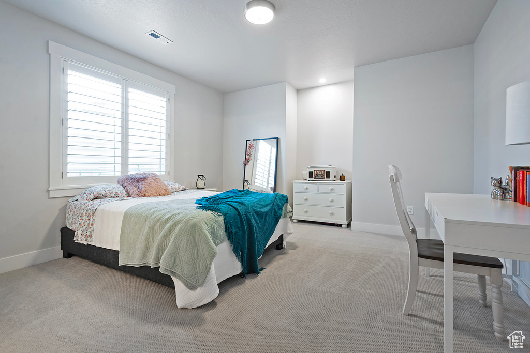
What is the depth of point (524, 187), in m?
1.582
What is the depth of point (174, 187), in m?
3.678
